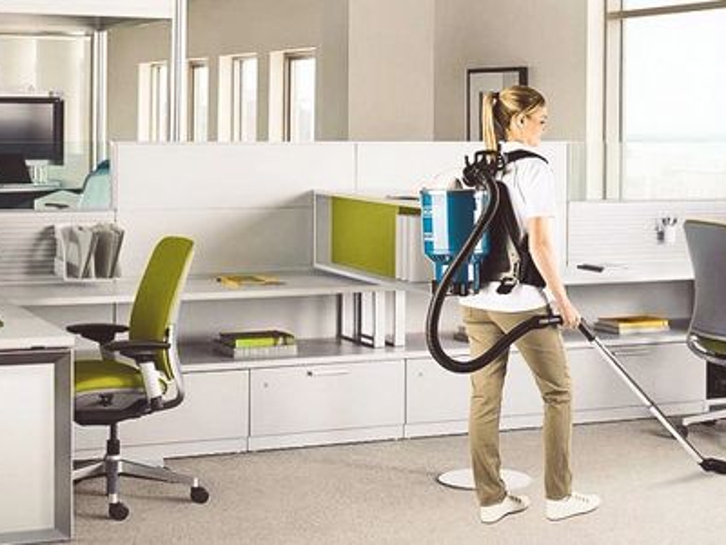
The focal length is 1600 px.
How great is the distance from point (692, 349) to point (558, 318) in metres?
1.84

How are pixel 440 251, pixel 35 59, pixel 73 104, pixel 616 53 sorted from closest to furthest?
1. pixel 440 251
2. pixel 73 104
3. pixel 616 53
4. pixel 35 59

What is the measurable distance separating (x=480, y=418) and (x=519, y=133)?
885mm

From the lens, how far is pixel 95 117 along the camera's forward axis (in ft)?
25.8

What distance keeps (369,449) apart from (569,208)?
1.62 metres

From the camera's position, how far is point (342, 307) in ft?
22.0

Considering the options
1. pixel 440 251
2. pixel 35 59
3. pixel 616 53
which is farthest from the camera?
pixel 35 59

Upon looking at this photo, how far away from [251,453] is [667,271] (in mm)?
2044

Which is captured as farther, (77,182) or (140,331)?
(77,182)

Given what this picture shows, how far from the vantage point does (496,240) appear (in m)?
4.72

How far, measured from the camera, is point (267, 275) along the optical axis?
6.57 m

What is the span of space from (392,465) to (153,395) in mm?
1182

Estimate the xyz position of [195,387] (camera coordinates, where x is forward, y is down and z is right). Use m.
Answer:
(5.95, 0.43, -0.62)

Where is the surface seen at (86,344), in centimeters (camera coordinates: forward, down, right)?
(621, 28, -107)

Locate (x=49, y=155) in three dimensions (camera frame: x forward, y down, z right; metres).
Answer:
(6.26, -0.46, -1.22)

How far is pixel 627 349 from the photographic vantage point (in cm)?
677

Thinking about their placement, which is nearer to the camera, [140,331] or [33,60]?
[140,331]

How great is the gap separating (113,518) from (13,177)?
1.69m

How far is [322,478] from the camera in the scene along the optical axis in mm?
5687

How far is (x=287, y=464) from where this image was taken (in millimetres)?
5915

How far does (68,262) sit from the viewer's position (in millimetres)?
6108

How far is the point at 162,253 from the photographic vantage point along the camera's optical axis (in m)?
5.31

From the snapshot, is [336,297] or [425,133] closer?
[336,297]
